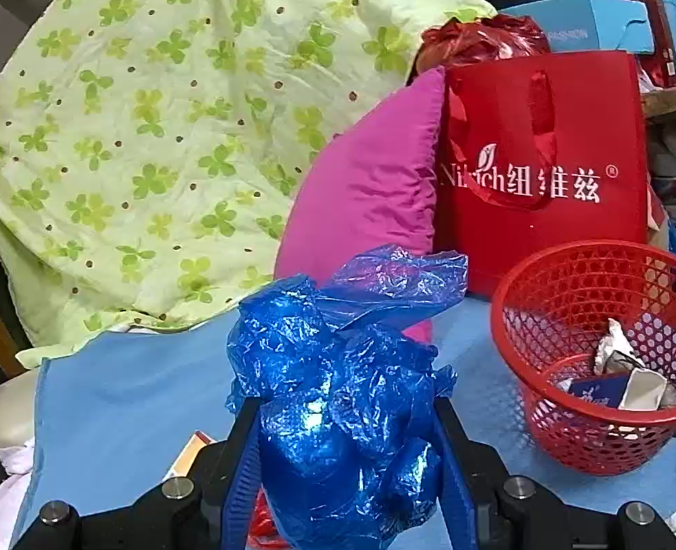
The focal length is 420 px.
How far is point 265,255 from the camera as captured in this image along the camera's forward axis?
41.91 inches

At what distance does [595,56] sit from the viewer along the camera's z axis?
0.337 metres

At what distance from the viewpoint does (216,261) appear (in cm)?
104.2

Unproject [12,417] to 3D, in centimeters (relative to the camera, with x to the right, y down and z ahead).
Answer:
(-73.8, 30.7, 70.0)

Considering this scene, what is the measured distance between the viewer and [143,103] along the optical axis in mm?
1023

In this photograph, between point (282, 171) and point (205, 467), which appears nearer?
point (205, 467)

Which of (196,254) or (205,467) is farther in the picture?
(196,254)

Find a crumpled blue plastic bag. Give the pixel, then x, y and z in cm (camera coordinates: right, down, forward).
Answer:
(343, 411), at (0.1, 3.4, 10.1)

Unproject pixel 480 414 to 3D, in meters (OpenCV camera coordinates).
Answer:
(0.154, 0.149, 0.422)

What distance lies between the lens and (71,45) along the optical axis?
0.918 m

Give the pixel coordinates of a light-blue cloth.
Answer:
(123,411)

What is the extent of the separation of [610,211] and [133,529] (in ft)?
1.606

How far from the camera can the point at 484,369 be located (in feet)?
1.573

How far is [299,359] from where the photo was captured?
0.386 ft

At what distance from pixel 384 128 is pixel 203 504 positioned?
0.558 meters

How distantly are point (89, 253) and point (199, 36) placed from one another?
0.674 metres

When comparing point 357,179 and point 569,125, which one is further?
point 357,179

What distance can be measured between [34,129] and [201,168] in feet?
1.775

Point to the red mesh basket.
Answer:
(615,350)

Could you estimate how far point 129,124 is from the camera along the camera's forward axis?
1.024 m
